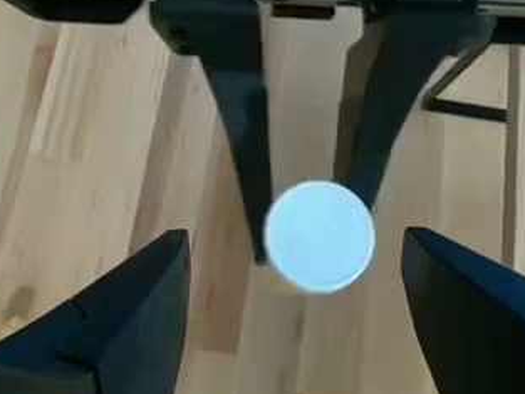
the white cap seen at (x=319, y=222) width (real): 2.6cm
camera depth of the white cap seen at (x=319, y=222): 13.0cm
